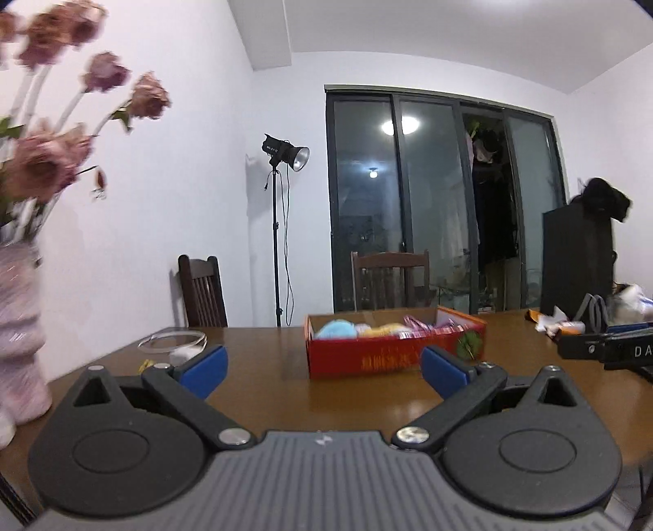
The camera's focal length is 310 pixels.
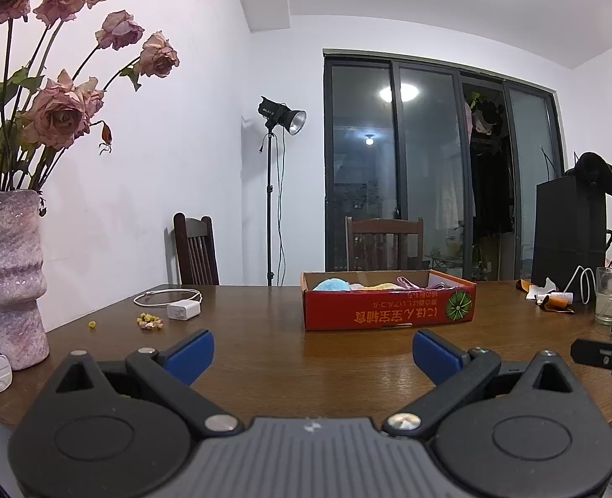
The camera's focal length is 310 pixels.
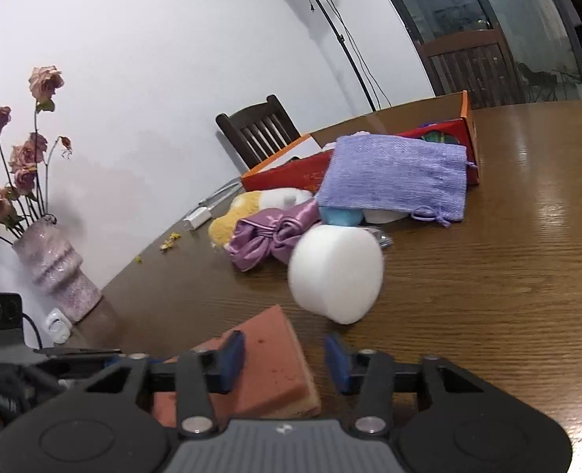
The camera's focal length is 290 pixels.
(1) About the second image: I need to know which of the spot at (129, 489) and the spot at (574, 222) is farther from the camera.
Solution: spot at (574, 222)
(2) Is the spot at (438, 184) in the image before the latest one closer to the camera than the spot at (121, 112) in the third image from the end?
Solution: no
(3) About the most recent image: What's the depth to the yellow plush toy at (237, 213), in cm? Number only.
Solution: 35.1
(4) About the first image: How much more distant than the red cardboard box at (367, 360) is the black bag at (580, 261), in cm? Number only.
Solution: 8.0
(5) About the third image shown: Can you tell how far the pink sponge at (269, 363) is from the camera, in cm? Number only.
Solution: 12.2
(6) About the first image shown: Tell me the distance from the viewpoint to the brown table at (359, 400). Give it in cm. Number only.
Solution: 38.7
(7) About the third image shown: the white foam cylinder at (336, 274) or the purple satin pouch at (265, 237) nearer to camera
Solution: white foam cylinder
